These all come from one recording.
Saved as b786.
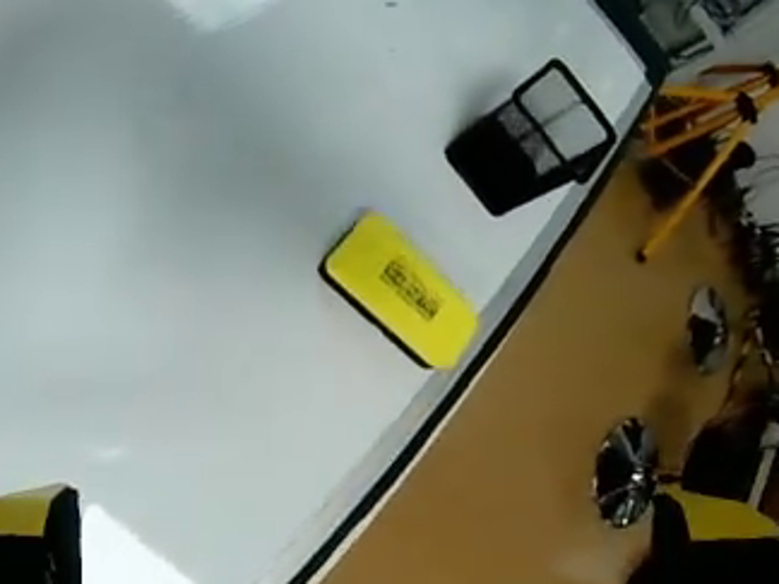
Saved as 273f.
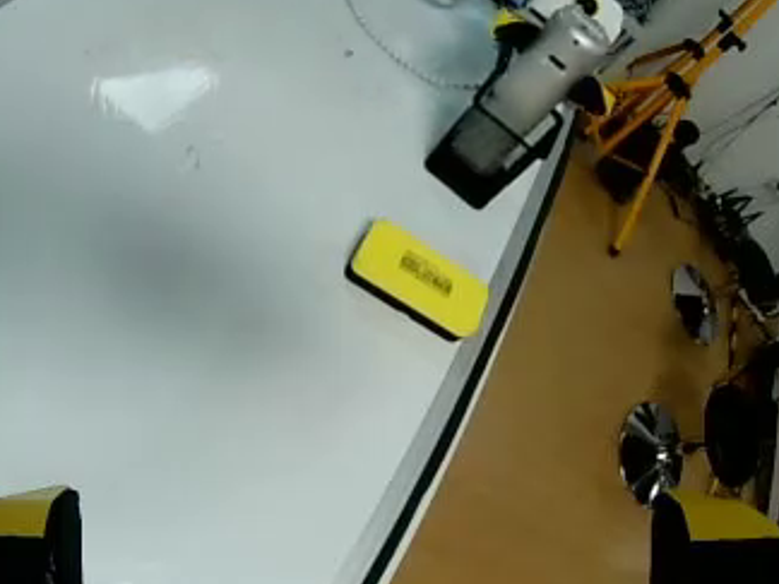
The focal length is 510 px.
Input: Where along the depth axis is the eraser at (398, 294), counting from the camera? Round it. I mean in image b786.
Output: 33 cm.
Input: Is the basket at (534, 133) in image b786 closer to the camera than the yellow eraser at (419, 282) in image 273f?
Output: Yes.
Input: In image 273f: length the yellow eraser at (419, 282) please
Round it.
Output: 11 cm.
